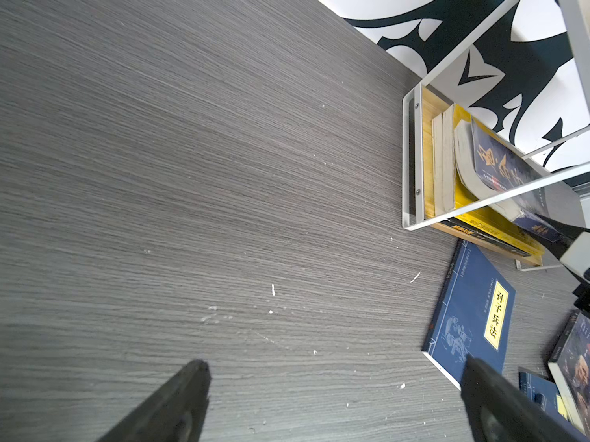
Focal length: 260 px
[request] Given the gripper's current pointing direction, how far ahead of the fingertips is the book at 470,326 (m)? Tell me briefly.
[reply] Approximately 0.199 m.
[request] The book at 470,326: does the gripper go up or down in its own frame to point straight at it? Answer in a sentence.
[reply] You'd move down.
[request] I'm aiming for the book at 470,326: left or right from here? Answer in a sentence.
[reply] The answer is right.
